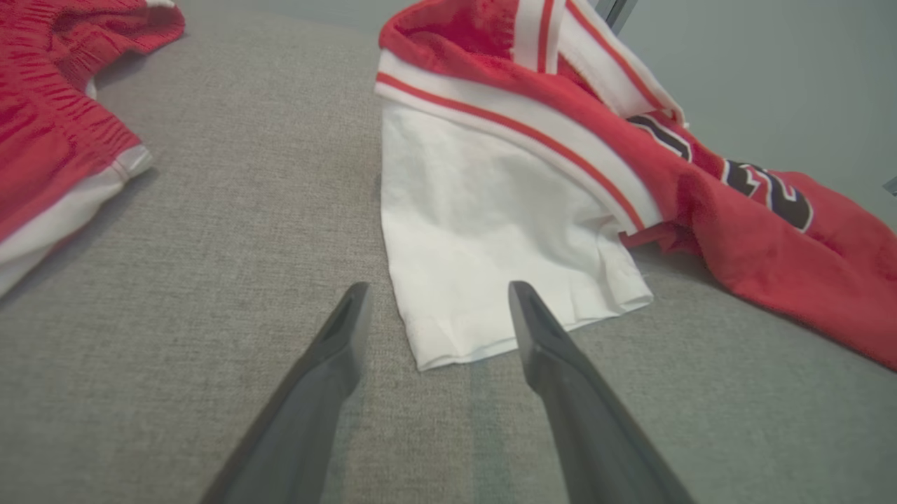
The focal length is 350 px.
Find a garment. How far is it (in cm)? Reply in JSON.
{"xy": [515, 67], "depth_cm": 13.4}
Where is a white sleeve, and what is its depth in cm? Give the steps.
Location: (493, 222)
Opposite edges: (386, 245), (576, 184)
Apparent size = √((576 − 386)² + (245 − 184)²) = 200 px
Real size ≈ 8.7 cm
Depth = focal length × real size ÷ apparent size = 350 × 8.7 ÷ 200 = 15.2 cm
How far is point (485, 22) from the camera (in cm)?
13.2
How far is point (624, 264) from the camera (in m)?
0.17
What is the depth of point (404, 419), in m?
0.12
